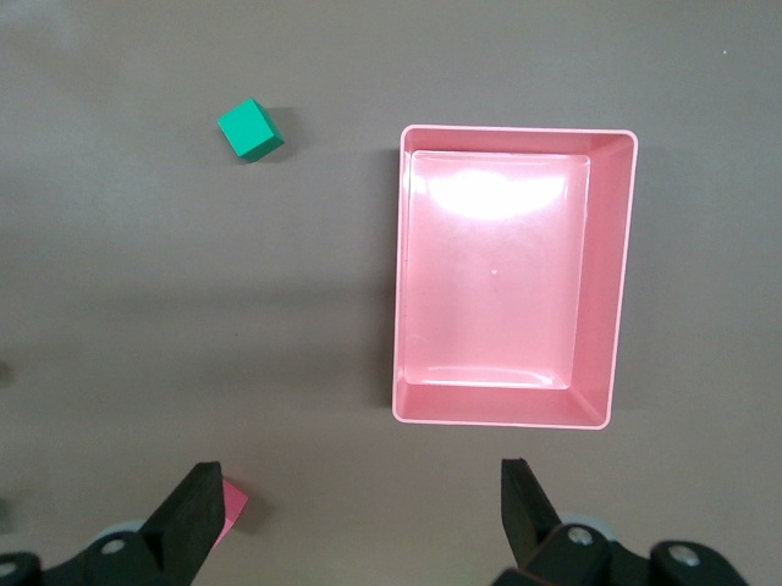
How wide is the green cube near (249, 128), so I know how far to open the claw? Somewhere near 5.4 cm.
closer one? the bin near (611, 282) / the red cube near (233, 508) The bin is closest.
